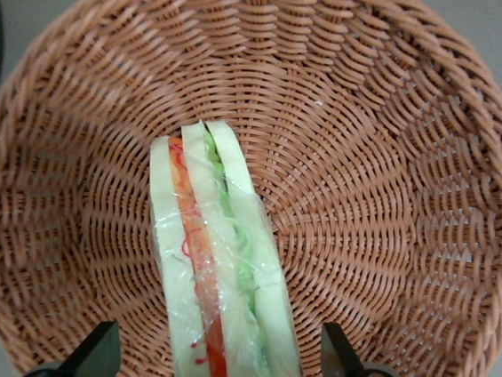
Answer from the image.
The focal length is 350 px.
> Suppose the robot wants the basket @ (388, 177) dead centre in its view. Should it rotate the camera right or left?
right
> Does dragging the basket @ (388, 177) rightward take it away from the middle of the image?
yes
